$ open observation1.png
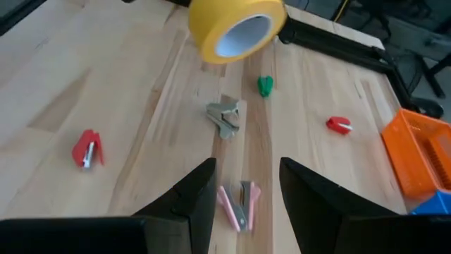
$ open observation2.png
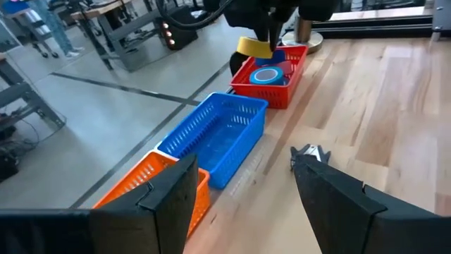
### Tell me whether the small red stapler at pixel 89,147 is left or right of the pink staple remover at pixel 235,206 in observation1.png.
Left.

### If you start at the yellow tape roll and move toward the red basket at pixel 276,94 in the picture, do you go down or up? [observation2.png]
Down.

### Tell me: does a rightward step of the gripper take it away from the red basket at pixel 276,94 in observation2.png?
No.

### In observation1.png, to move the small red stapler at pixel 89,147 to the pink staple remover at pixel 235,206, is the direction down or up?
Down.

